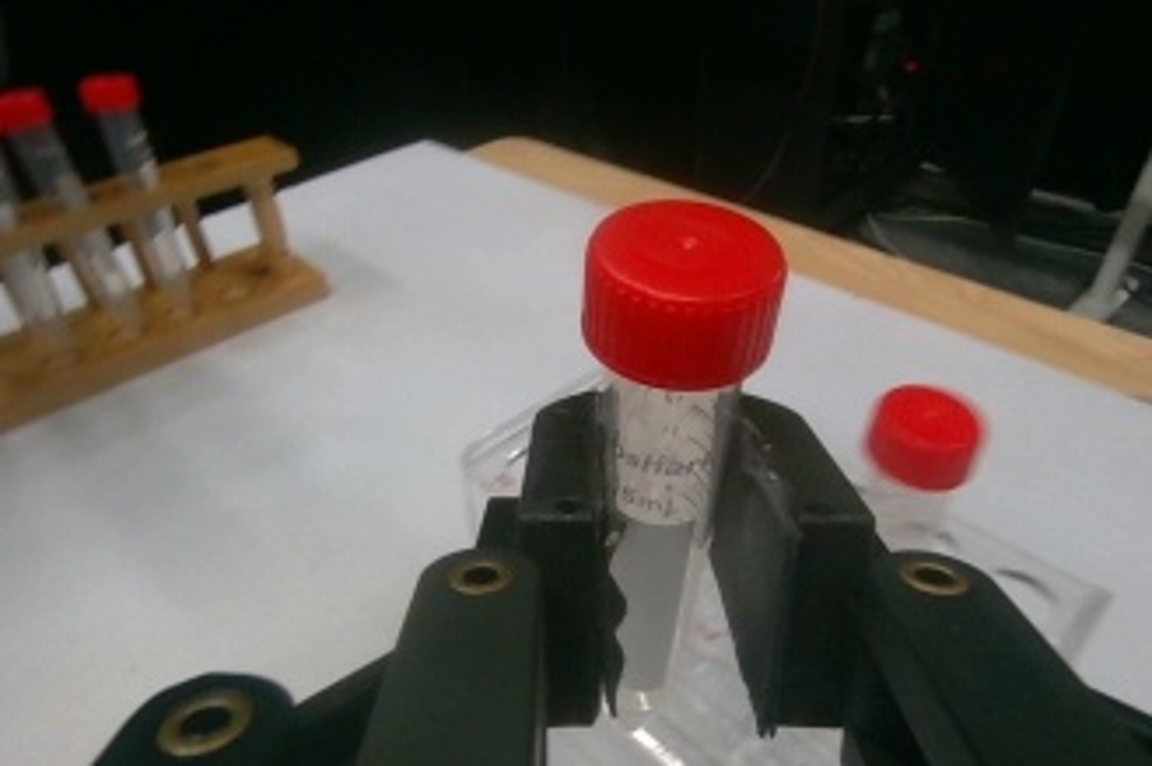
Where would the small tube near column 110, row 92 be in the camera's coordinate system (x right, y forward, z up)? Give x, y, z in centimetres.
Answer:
(-21.2, 33.6, 14.5)
